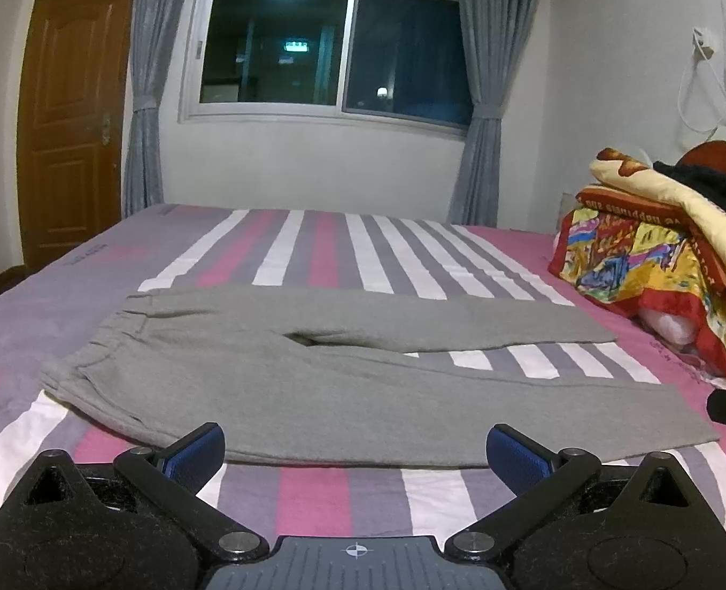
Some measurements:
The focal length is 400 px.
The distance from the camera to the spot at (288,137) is 204.6 cm.
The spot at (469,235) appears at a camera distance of 137.4 cm.
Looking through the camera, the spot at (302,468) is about 30.1 cm away.
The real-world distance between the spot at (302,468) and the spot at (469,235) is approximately 120.9 cm.
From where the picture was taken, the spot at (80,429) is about 30.1 cm away.
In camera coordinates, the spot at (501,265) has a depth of 103.1 cm.
